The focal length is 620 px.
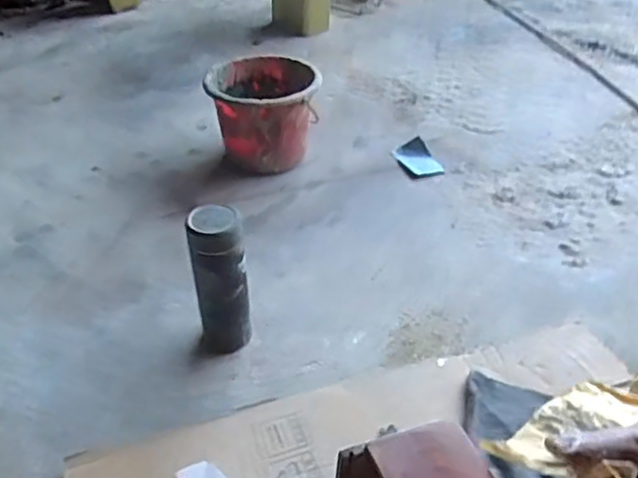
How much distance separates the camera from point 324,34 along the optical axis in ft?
5.520

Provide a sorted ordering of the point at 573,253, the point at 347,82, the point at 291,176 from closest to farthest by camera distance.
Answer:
1. the point at 573,253
2. the point at 291,176
3. the point at 347,82

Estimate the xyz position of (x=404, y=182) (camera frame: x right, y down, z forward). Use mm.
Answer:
(160, -106, 1170)

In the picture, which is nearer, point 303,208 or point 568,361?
point 568,361

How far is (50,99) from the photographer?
1.272 meters

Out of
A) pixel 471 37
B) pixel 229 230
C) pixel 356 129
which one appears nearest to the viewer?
pixel 229 230

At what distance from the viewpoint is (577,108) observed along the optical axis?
1381 millimetres

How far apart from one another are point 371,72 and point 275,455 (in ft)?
3.513

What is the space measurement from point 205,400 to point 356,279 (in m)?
0.310

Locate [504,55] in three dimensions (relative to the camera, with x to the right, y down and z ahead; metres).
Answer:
(0.469, -0.465, 1.592)

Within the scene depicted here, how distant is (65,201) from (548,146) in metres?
0.939

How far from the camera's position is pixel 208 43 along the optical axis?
5.187ft

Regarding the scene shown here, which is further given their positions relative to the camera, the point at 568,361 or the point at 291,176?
the point at 291,176

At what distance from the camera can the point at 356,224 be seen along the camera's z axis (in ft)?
3.531

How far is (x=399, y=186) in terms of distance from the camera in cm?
116.1

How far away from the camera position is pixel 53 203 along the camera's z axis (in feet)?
3.645

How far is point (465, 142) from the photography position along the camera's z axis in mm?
1268

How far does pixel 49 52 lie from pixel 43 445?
98.3 centimetres

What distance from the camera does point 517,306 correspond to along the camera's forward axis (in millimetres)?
928

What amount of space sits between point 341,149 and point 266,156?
17.4cm

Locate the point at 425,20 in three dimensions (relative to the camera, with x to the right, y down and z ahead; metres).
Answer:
(0.298, -0.614, 1.754)

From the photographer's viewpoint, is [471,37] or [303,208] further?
[471,37]

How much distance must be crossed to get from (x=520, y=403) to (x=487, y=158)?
23.16 inches
